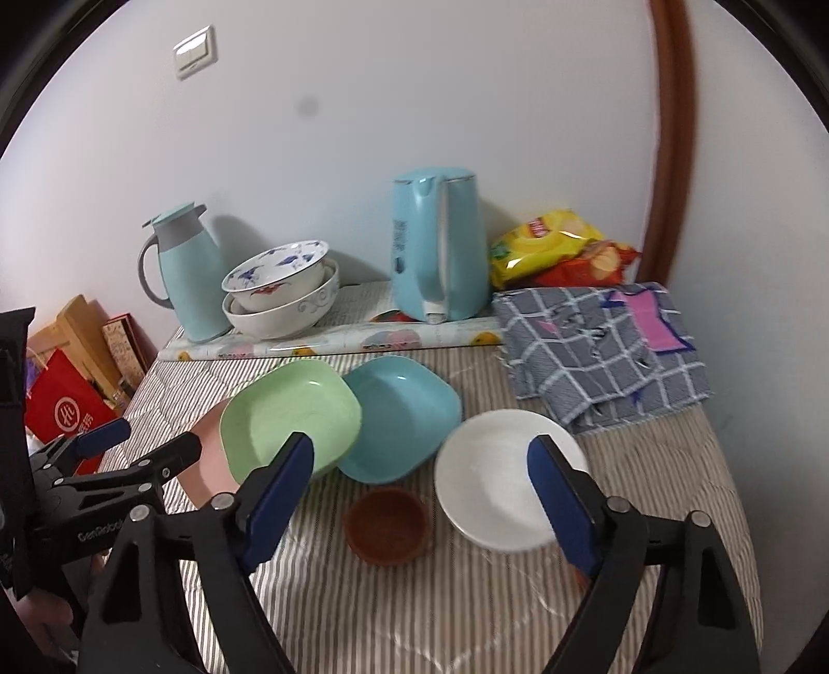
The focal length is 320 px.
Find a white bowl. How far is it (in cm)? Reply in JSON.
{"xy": [289, 319], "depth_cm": 40.6}
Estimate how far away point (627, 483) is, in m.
0.26
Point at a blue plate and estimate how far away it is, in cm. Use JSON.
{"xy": [410, 408], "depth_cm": 35.0}
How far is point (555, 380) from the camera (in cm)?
29.6
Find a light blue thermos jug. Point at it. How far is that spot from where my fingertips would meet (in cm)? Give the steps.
Where the fingertips would meet: at (423, 441), depth ≈ 12.9 cm
Light blue thermos jug: at (439, 247), depth ≈ 32.5 cm
Ahead = object depth - fingertip depth = 32.5 - 12.9 = 19.6 cm
Right of the fingertips ≈ 1.8 cm
Down from the fingertips ≈ -14.9 cm
Distance = √(ahead² + right² + down²) = √(19.6² + 1.8² + (-14.9)²) = 24.7 cm
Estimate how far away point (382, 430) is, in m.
0.33
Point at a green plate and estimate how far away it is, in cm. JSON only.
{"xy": [303, 396], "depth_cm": 32.9}
